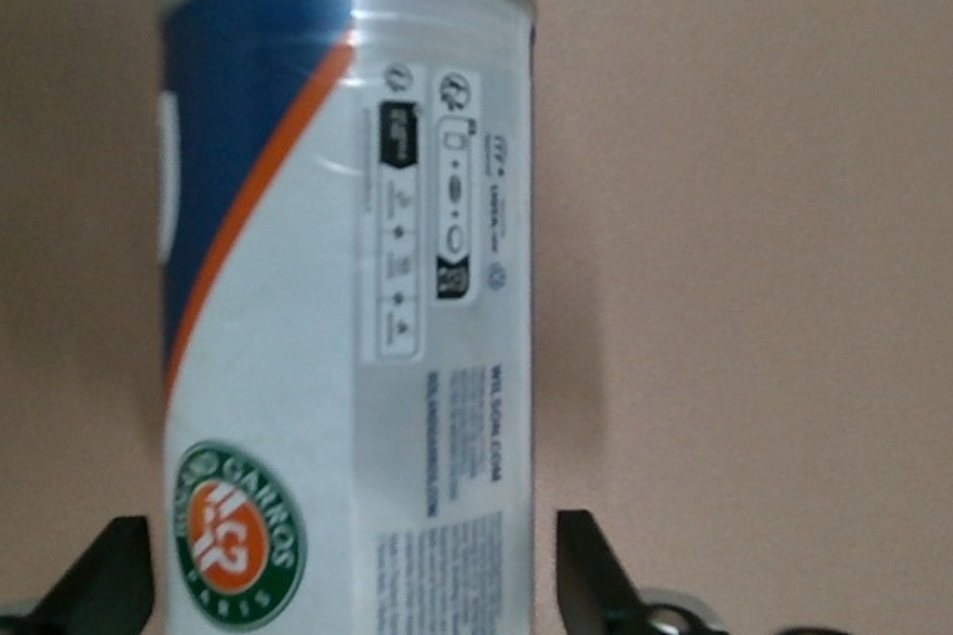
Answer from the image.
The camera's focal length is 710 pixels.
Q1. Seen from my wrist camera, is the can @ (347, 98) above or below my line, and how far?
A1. Up 9.5 centimetres.

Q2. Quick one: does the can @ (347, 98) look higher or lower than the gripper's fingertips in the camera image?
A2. Higher.

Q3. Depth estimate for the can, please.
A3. 11.1 centimetres.

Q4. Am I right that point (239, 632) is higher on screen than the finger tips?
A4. No.

